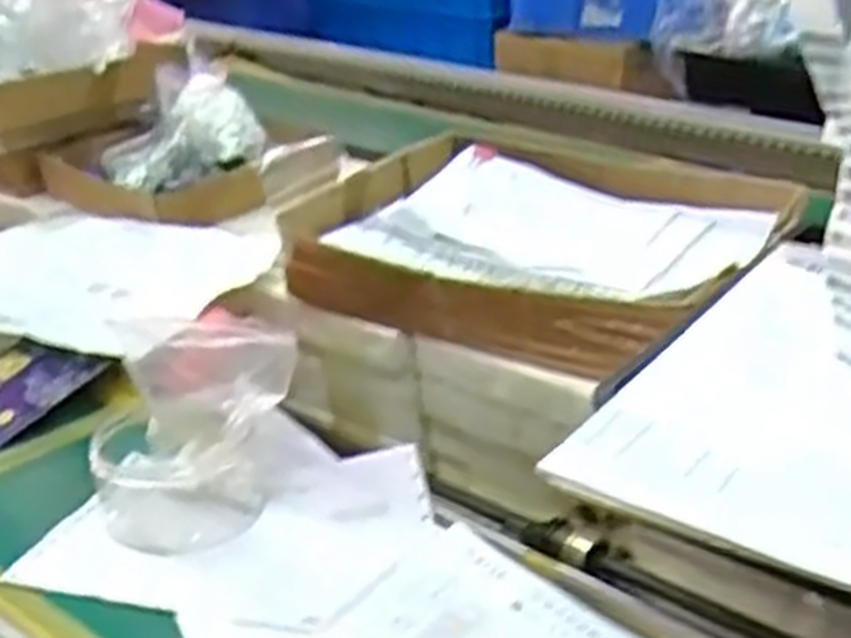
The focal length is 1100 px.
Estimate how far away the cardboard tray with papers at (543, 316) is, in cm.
88.4
